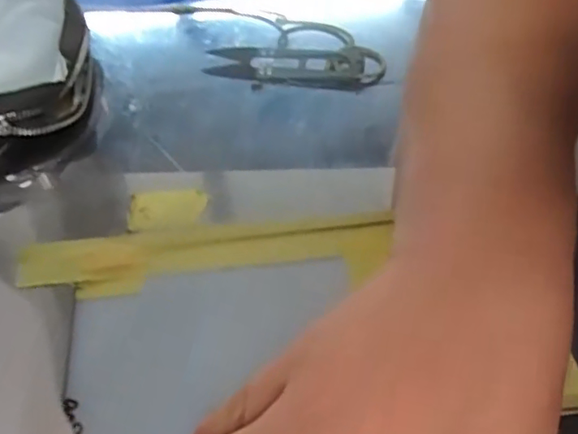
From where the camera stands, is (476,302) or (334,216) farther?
(334,216)

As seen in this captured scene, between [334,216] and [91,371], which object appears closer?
[91,371]

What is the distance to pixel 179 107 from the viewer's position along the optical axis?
14.15 inches

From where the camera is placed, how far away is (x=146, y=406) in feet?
0.820

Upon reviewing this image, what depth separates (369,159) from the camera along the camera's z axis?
334mm

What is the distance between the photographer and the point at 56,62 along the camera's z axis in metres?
0.338

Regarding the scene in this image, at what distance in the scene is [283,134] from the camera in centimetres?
34.6

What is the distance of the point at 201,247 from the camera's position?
295 millimetres

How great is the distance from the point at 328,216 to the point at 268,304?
60 millimetres

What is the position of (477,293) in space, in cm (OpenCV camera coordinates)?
(6.2, 2.5, 18.5)

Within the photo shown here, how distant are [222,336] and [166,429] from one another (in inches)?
1.84

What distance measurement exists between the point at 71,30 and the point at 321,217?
0.200 metres

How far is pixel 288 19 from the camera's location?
41.3 cm

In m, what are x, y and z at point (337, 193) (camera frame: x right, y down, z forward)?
(0.027, -0.013, 0.316)

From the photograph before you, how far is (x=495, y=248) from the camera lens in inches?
7.58

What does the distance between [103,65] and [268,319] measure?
0.215 m

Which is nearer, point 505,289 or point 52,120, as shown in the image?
point 505,289

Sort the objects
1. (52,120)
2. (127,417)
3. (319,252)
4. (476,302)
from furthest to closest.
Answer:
(52,120), (319,252), (127,417), (476,302)

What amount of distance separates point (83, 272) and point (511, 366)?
0.205 meters

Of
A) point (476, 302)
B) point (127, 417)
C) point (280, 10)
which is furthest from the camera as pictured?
point (280, 10)

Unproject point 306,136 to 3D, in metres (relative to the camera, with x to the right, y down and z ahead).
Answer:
(0.011, -0.048, 0.345)

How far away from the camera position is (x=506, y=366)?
0.175 m
